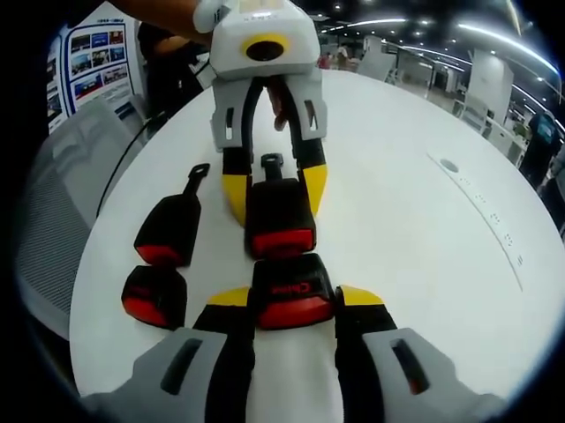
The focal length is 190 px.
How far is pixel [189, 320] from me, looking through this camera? About 10.8 centimetres.
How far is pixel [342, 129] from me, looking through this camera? About 31.4 centimetres.
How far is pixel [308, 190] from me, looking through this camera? About 15.9 centimetres.
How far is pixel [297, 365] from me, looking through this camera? About 8.8 centimetres.
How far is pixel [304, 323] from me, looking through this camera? About 9.7 centimetres.
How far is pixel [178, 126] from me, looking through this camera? About 40.9 centimetres.
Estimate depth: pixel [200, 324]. Its depth is about 6.2 centimetres.
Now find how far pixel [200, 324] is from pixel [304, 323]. My estimate is 6.1 centimetres.
